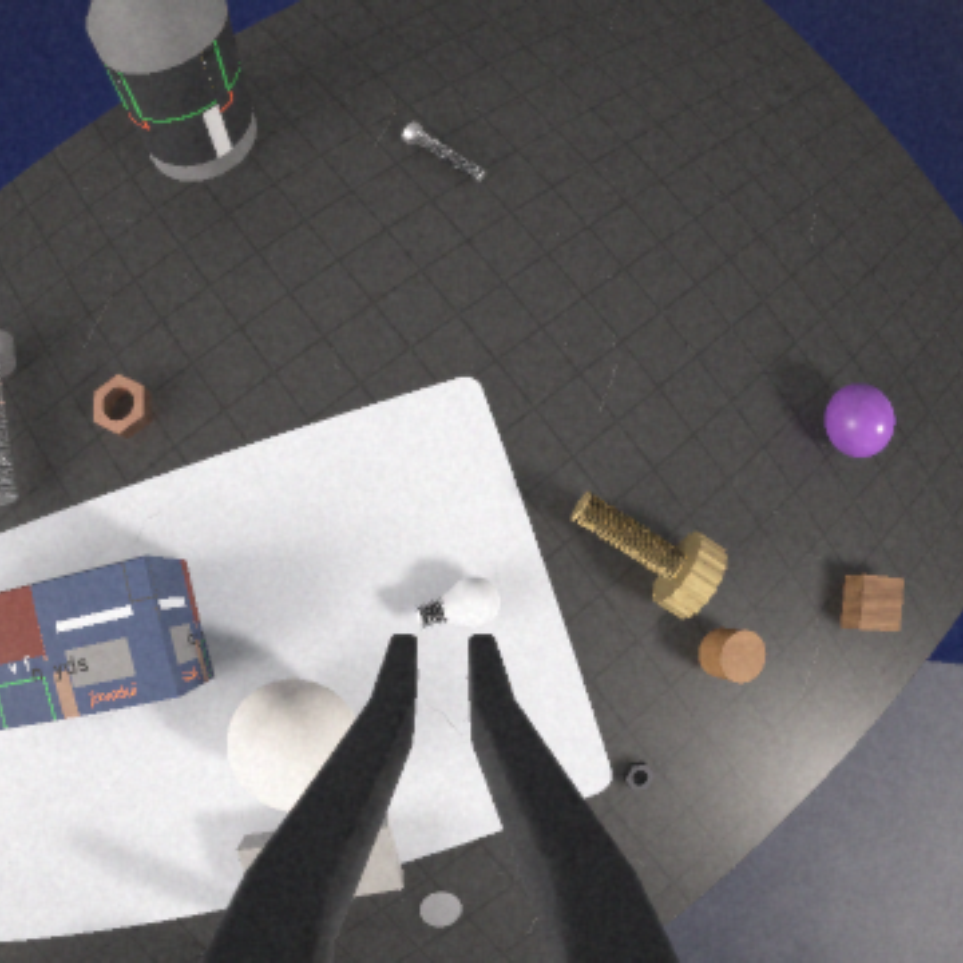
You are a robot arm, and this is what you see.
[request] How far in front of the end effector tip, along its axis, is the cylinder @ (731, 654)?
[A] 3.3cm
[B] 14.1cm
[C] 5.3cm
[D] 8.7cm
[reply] B
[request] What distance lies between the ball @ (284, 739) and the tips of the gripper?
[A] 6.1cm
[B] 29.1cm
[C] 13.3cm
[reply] C
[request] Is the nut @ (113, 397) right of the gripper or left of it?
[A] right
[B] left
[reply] B
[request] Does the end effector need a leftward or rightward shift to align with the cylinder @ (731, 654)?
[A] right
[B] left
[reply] A
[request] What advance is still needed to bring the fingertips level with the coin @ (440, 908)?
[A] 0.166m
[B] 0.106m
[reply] B
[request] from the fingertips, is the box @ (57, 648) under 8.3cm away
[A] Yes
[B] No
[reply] B
